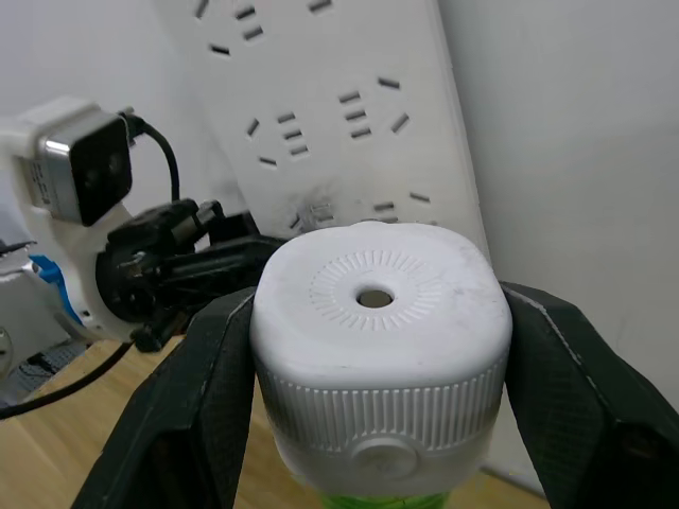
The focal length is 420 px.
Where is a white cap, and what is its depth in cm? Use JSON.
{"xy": [383, 395], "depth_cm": 7.3}
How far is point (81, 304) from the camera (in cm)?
18.9
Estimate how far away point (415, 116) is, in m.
0.159
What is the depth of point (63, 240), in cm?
17.4
